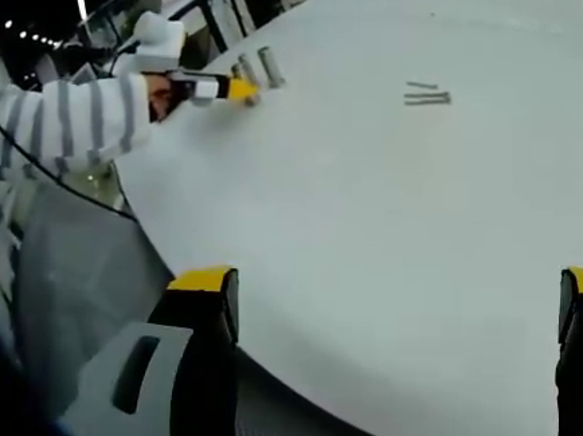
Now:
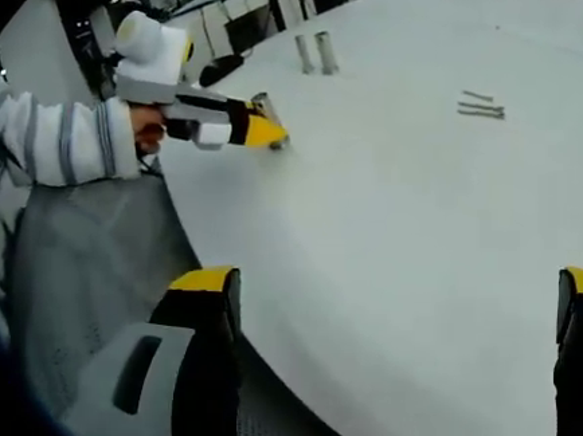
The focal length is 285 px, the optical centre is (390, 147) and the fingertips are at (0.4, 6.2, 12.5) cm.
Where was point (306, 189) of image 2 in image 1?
[272, 205]
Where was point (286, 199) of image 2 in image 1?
[255, 217]
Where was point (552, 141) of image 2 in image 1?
[502, 116]
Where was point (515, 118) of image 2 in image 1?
[462, 100]
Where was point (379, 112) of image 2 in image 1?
[329, 117]
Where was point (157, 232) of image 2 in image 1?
[142, 277]
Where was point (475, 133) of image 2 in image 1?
[424, 122]
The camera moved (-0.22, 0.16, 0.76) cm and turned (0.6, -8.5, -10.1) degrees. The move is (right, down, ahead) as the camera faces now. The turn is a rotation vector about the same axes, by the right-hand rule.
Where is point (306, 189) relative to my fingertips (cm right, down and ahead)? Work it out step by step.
Match in image 1: (272, 205)
Lens distortion: small
Corrected for the turn = (272, 205) rotated by (-0.6, 8.5, 10.1) degrees = (311, 188)
Disparity in x = 311 - 306 = 5 px, too small to triangulate
Depth by eye ~ 25.2 cm
Right of the camera ~ -7.6 cm
Down from the camera ~ 3.9 cm
Offset = (right, down, depth) - fingertips = (-7.6, 3.9, 25.2) - (0.4, 6.2, 12.5) = (-8.0, -2.3, 12.7) cm
Between the fingers? no
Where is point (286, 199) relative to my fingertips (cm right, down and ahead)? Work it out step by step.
Match in image 1: (255, 217)
Lens distortion: too large to triangulate
Depth by eye ~ 24.6 cm
Right of the camera ~ -9.5 cm
Down from the camera ~ 4.8 cm
Offset = (right, down, depth) - fingertips = (-9.5, 4.8, 24.6) - (0.4, 6.2, 12.5) = (-9.9, -1.4, 12.1) cm
Between the fingers? no
